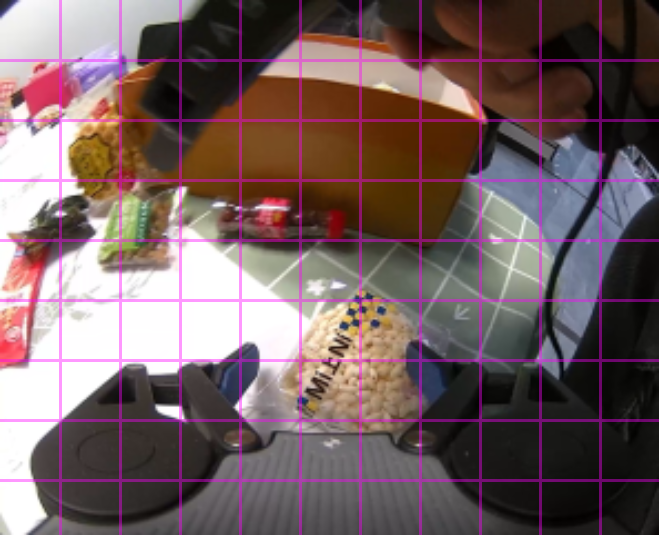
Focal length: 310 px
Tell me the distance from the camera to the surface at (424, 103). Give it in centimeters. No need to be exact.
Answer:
15
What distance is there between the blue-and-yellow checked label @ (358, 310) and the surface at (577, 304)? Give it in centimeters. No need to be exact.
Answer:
159
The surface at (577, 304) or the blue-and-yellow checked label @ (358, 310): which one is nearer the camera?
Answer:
blue-and-yellow checked label @ (358, 310)
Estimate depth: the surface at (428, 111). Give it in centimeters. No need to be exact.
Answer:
15
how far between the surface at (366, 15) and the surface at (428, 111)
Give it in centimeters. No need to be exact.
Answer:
74
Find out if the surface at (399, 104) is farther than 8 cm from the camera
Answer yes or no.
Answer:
Yes
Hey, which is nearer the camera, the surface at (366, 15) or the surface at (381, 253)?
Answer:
surface at (381, 253)
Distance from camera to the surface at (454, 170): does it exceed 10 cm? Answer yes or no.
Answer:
Yes
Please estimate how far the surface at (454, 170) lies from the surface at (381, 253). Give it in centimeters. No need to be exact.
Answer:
8
